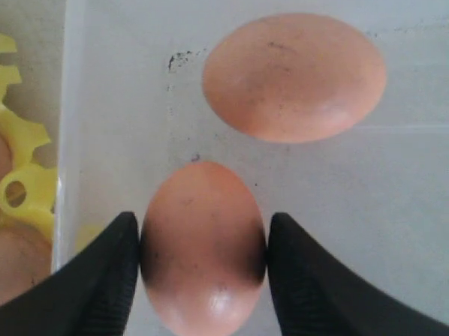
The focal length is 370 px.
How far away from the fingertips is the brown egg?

The separation between the fingertips and the brown egg measures 1.7 centimetres.

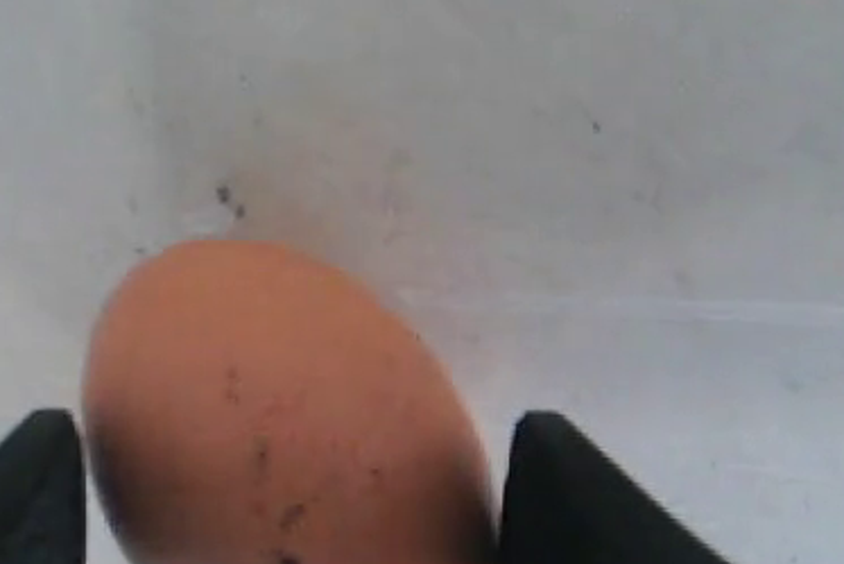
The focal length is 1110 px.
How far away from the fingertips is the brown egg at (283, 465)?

The separation between the fingertips and the brown egg at (283, 465) measures 0.8 centimetres.

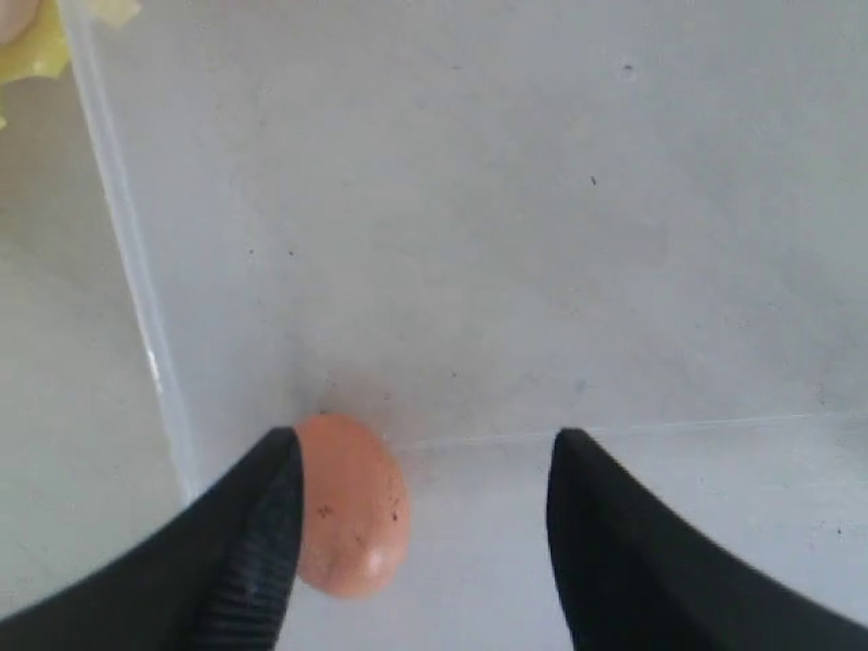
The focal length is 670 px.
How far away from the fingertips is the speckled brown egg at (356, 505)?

The separation between the fingertips and the speckled brown egg at (356, 505) measures 8.2 centimetres.

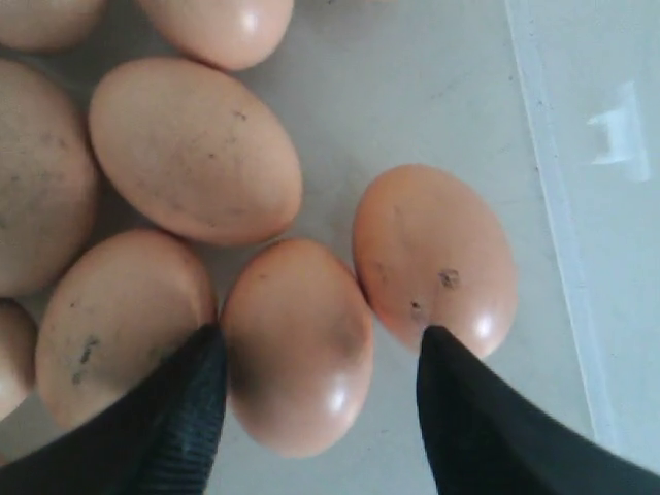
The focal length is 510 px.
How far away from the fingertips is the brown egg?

The separation between the fingertips and the brown egg measures 0.8 centimetres.

